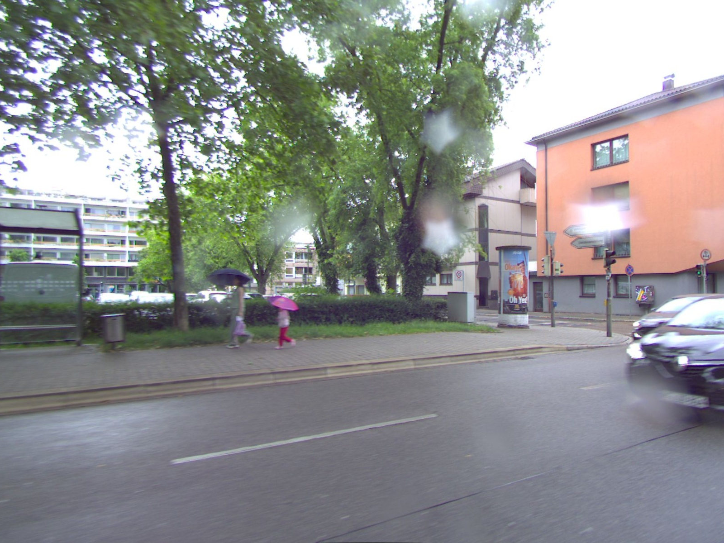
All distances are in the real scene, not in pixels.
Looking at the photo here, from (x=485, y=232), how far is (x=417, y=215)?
2214 centimetres

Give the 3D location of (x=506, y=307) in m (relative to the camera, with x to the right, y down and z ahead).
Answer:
(5.84, 1.41, 17.85)

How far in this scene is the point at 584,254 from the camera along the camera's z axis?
2870 centimetres

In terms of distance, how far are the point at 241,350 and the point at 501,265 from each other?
12131 mm

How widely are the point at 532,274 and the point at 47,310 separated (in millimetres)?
29236

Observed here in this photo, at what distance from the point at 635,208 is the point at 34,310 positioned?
94.7 feet

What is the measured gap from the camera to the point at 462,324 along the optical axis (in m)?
14.5

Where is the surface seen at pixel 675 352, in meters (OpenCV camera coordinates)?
(3.97, 0.99, 5.53)

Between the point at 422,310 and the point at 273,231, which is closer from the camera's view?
the point at 422,310

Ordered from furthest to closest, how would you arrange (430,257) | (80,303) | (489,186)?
(489,186), (430,257), (80,303)

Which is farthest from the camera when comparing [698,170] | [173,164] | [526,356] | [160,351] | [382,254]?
[698,170]

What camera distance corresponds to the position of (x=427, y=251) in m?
17.7

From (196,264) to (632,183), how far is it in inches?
1870

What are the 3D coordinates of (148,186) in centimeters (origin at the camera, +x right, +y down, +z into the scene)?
(-652, -249, 1384)

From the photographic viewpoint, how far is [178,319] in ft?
39.6

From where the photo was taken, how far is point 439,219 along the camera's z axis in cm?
1769

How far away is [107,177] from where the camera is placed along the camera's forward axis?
558 inches

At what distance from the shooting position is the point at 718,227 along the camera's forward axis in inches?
889

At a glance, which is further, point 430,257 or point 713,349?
point 430,257

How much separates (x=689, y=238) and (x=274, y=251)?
32577mm

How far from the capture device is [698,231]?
23.1m

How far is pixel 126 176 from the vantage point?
14.2m
